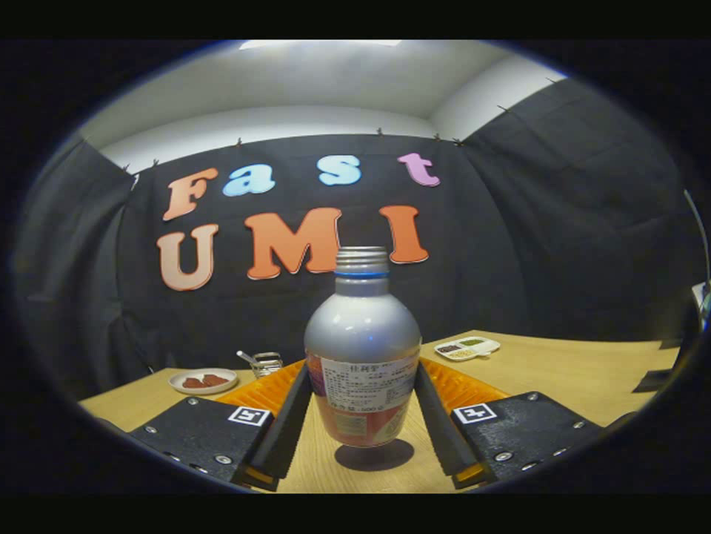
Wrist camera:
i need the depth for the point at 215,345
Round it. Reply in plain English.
Measured from the camera, the point at 215,345 is 80 cm away.

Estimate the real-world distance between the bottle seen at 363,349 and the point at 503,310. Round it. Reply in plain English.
The 3D distance between the bottle seen at 363,349 and the point at 503,310 comes to 107 cm.

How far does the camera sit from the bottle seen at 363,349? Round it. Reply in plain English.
The range from the camera to the bottle seen at 363,349 is 10 cm.

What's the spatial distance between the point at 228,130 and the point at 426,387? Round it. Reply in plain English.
The direct distance between the point at 228,130 and the point at 426,387 works out to 195 cm.

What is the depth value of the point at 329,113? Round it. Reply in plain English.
Relative to the camera, the point at 329,113 sits at a depth of 156 cm.

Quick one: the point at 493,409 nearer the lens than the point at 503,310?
Yes

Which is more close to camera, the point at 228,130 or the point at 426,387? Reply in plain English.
Comparing the point at 228,130 and the point at 426,387, the smaller distance from the camera belongs to the point at 426,387.

